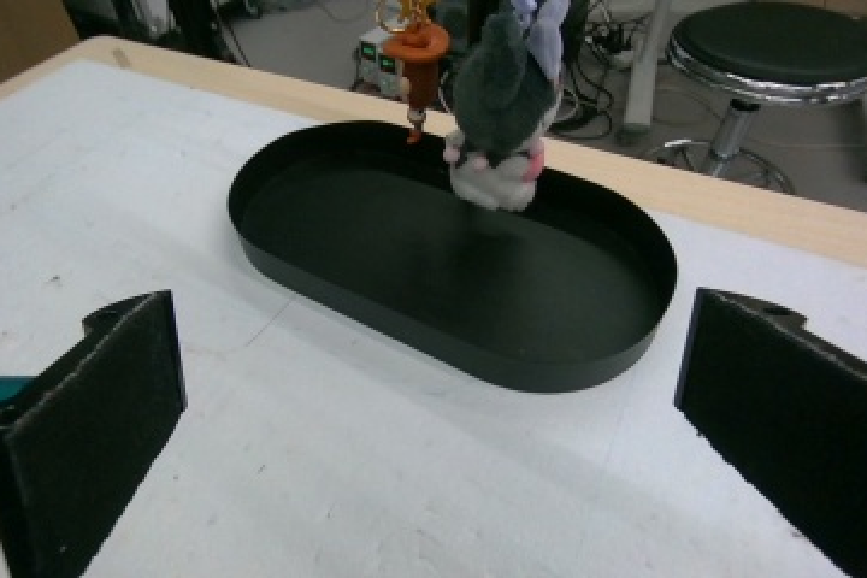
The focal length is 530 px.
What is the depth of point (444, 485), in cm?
25.2
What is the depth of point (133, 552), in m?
0.243
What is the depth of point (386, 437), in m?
0.271
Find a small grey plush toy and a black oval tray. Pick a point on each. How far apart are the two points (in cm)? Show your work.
Small grey plush toy: pixel (506, 90), depth ≈ 26.5 cm
Black oval tray: pixel (523, 295), depth ≈ 32.2 cm
Offset across the image ≈ 10.7 cm
Depth offset = 32.2 − 26.5 = 5.7 cm
Distance = √(offset across the image² + depth offset²) = √(10.7² + 5.7²) = 12.1 cm
